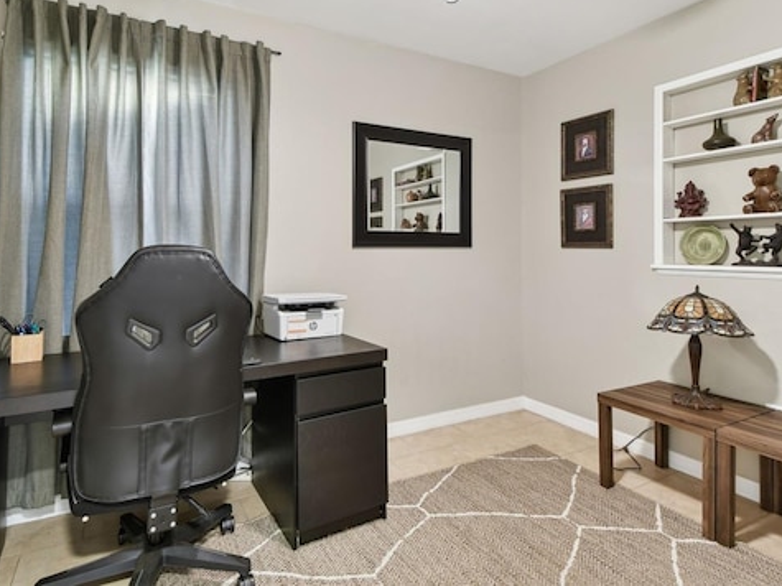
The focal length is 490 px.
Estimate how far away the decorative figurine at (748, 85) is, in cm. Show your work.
Endpoints: (753, 66), (753, 102)
Real size ≈ 17.7 cm
Apparent size = 102 - 66 = 36 px
Depth = focal length * real size / apparent size = 490 * 17.7 / 36 = 240.9 cm
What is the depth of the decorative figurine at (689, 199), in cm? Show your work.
Endpoints: (691, 181), (691, 217)
Real size ≈ 20.1 cm
Apparent size = 217 - 181 = 36 px
Depth = focal length * real size / apparent size = 490 * 20.1 / 36 = 273.6 cm
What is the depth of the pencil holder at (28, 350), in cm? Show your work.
Endpoints: (9, 347), (44, 347)
Real size ≈ 14.1 cm
Apparent size = 44 - 9 = 35 px
Depth = focal length * real size / apparent size = 490 * 14.1 / 35 = 197.4 cm
